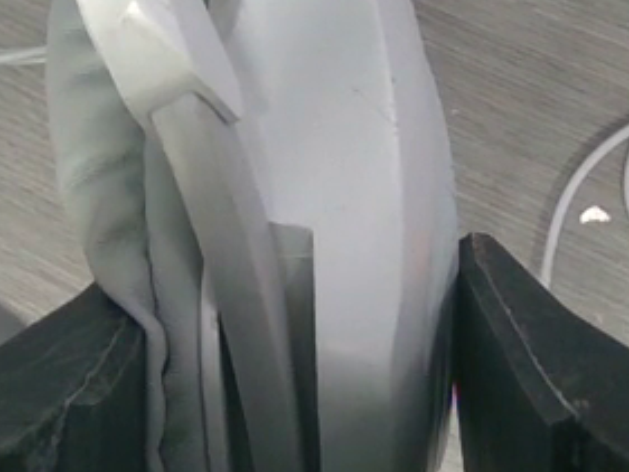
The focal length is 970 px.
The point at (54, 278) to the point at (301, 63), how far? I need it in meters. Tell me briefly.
~0.31 meters

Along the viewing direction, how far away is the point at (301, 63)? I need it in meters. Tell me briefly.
Maybe 0.11 meters.

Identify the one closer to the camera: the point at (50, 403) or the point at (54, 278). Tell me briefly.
The point at (50, 403) is in front.

